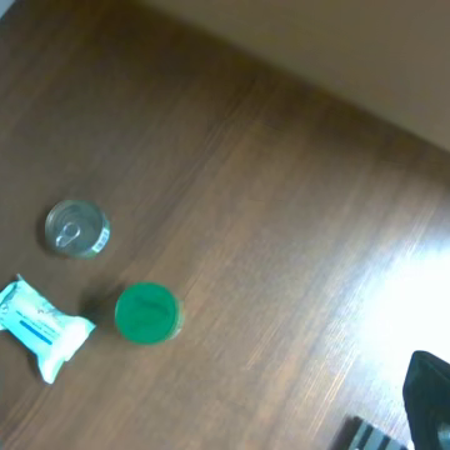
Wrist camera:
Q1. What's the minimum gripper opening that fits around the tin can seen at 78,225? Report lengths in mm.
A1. 81 mm

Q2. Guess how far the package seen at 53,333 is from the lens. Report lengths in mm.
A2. 477 mm

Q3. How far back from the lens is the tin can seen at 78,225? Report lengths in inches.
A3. 20.3 in

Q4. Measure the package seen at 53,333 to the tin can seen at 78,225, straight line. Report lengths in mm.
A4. 133 mm

